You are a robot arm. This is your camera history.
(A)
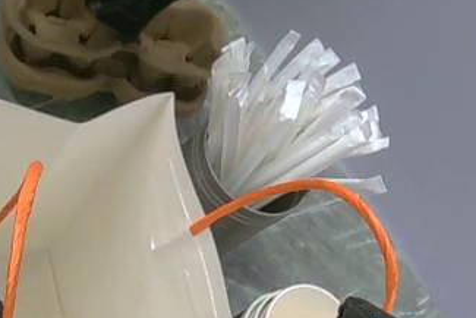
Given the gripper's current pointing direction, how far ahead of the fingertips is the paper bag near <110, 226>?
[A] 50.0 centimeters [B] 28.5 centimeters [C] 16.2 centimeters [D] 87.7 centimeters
C
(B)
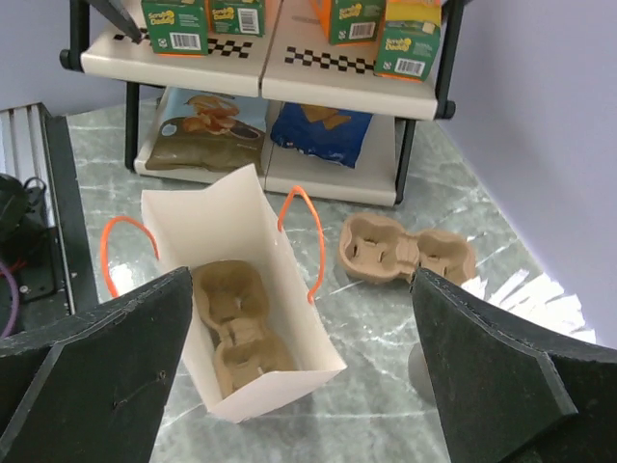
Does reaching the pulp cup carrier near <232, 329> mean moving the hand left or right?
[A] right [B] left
B
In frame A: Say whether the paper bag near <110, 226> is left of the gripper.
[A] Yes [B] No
A
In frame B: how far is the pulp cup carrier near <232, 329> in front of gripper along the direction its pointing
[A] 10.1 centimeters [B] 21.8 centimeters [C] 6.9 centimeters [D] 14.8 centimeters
D
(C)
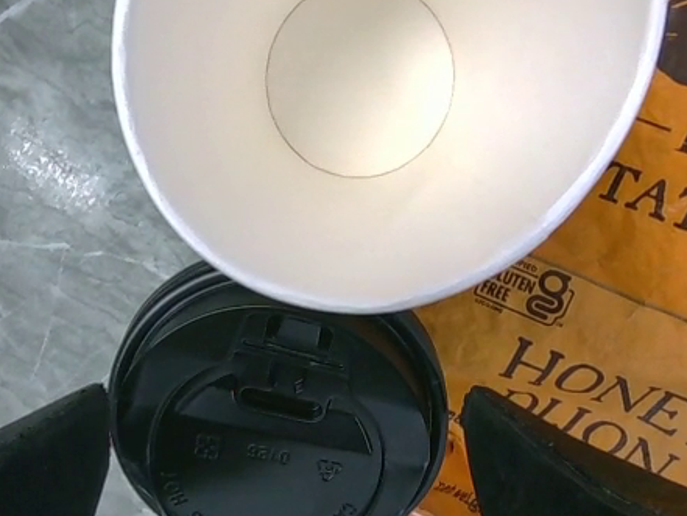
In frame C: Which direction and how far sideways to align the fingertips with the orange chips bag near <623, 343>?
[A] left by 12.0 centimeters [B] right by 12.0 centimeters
B
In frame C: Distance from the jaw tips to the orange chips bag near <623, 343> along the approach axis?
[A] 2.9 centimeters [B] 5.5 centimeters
B
